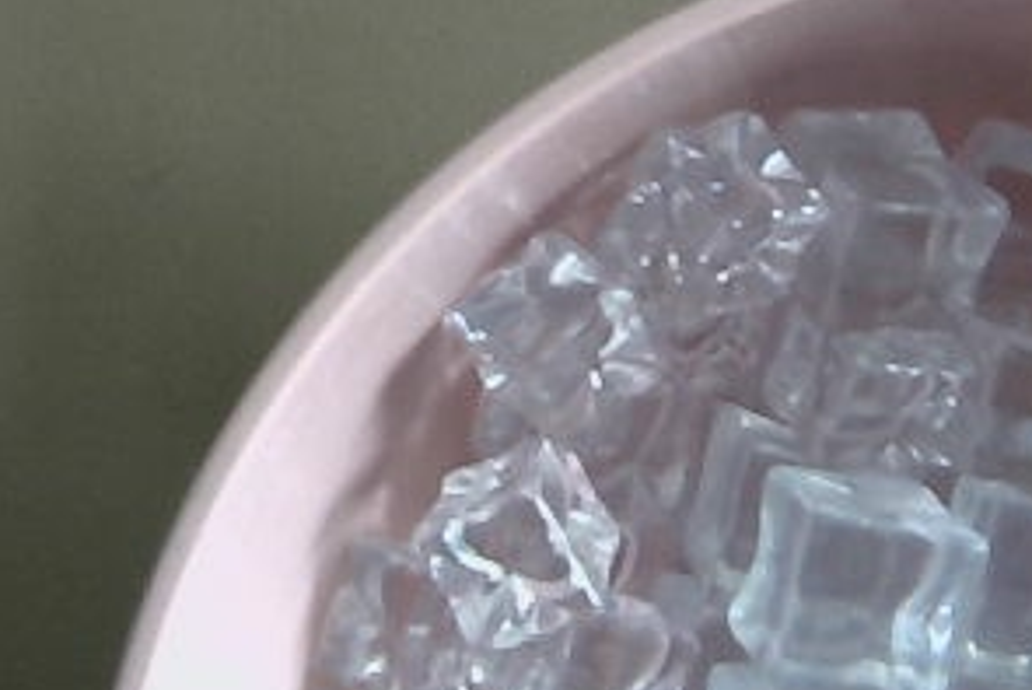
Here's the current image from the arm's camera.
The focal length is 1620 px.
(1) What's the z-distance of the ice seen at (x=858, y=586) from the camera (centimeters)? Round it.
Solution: 20cm.
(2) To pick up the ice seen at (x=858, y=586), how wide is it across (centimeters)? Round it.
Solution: 3cm.
